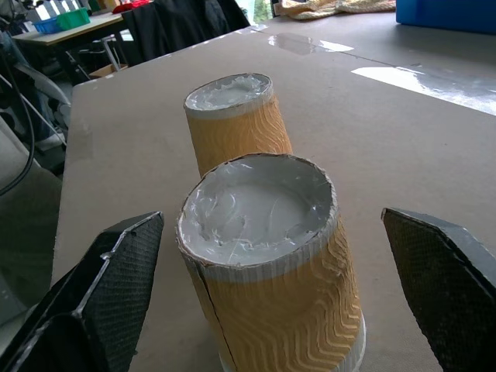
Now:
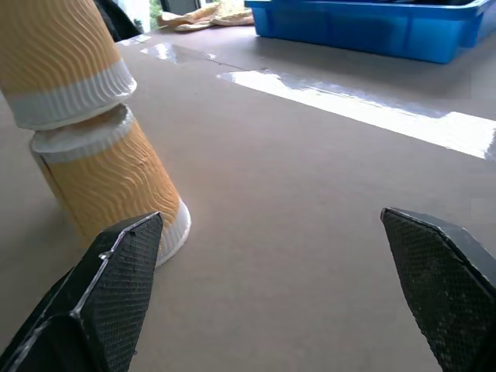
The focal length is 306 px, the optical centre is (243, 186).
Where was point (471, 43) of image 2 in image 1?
out of view
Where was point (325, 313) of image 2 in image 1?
out of view
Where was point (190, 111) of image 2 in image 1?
[331, 111]
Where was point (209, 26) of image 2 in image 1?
[334, 14]
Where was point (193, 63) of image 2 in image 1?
[323, 55]
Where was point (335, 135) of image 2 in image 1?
out of view
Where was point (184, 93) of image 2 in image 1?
[320, 89]
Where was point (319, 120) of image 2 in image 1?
out of view
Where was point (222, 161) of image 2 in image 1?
[388, 181]
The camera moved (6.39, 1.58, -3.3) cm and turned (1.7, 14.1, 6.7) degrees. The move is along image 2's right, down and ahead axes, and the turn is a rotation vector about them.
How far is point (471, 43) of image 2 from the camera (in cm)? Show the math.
Match in image 1: out of view, so can't triangulate
Depth ~ 34.9 cm
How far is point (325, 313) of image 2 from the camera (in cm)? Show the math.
Match in image 1: out of view, so can't triangulate
Depth ~ 14.4 cm
